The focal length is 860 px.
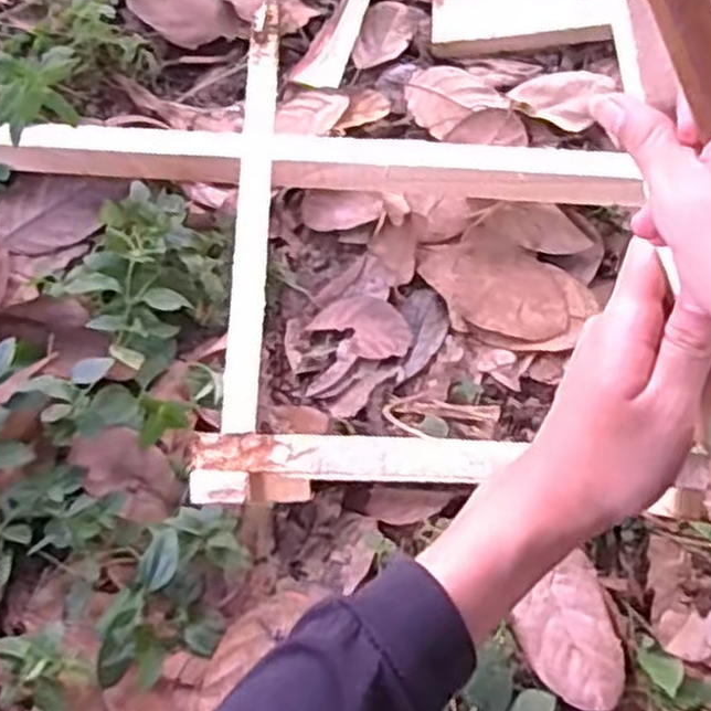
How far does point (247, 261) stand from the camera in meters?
0.462

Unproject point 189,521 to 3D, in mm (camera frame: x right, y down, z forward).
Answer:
(-117, 112, 631)

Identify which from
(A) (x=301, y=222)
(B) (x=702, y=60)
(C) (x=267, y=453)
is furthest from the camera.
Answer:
(A) (x=301, y=222)

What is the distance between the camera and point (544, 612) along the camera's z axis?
0.631 metres

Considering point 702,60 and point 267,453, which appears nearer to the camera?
point 702,60

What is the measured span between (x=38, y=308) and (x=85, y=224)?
0.094 metres

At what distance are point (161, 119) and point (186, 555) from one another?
0.396 meters

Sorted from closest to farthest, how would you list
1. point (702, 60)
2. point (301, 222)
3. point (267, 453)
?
1. point (702, 60)
2. point (267, 453)
3. point (301, 222)

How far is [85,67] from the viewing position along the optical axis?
2.521ft

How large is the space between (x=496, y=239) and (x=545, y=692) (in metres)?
0.340

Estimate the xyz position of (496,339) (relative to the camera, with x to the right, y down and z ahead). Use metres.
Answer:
(0.118, -0.017, 0.731)

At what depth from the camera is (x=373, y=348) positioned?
0.719 metres

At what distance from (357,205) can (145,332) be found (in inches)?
9.34

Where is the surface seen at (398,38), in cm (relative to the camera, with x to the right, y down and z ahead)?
(4.3, -32.4, 84.1)

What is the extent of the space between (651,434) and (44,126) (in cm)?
55.5

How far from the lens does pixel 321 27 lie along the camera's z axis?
82.9cm

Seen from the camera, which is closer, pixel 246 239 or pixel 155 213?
pixel 246 239

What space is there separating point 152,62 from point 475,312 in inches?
15.20

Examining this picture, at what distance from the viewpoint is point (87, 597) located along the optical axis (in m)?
0.647

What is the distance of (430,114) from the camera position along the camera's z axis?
2.579 feet

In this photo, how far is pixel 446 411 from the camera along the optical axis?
0.706 meters

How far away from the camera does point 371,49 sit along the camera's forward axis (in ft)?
2.736

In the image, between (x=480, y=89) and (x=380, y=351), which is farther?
(x=480, y=89)
